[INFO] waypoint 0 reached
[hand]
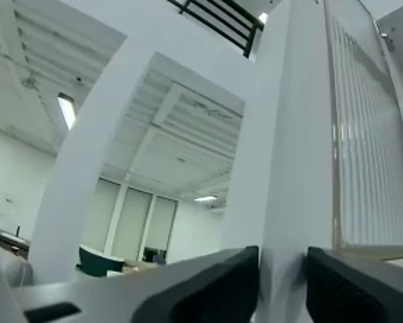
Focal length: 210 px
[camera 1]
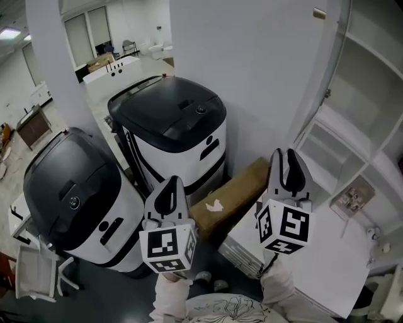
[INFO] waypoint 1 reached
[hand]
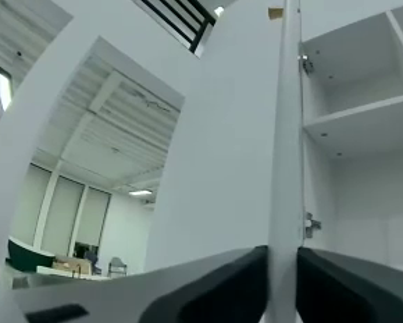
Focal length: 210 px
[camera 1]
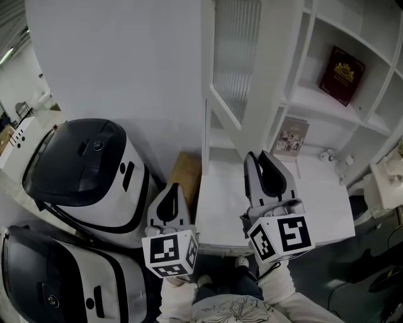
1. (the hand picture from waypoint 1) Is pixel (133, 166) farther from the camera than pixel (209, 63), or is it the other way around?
Pixel (133, 166).
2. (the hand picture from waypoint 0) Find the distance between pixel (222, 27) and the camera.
Approximately 2.09m.
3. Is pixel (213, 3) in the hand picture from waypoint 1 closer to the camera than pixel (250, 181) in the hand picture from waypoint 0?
No.
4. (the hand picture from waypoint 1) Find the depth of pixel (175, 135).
Approximately 1.60m.
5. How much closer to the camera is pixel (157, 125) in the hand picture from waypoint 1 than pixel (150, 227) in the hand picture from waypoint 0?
3.88m.
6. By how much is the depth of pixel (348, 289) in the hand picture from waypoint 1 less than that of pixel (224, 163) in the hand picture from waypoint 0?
3.68m.
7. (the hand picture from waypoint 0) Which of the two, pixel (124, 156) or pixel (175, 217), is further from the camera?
Pixel (175, 217).
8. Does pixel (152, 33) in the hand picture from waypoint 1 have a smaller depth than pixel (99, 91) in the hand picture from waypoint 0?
No.
